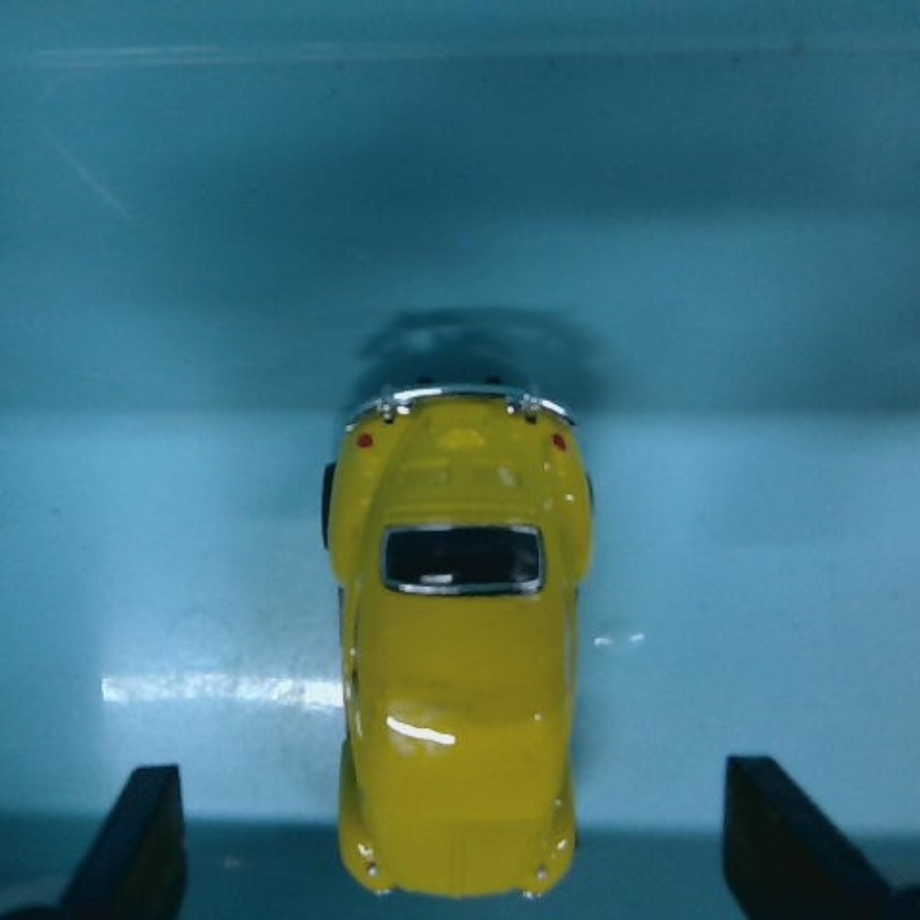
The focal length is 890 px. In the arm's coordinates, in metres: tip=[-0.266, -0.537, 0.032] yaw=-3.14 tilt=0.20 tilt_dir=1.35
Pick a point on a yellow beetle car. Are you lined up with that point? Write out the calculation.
Yellow beetle car: pixel (457, 489)
Spot straight below the gripper: (447, 781)
Offset right in the image ≈ 0.002 m
Offset up in the image ≈ 0.055 m
Image right, in the arm's axes = (cos(yaw), sin(yaw)) = (cos(-3.14), sin(-3.14)) = (-1.000, -0.002)
Image up, in the arm's axes = (-sin(yaw), cos(yaw)) = (0.002, -1.000)
Move = offset right × image right + offset up × image up = 0.002 × (-1.000, -0.002) + 0.055 × (0.002, -1.000) = (-0.002, -0.055) m
Goal = tip + move = (-0.266, -0.537) + (-0.002, -0.055) = (-0.268, -0.592) m
Distance to move = √((-0.002)² + (-0.055)²) = 0.055 m
Lined up (within 0.02 m)? 0.055 ≥ 0.02, so no
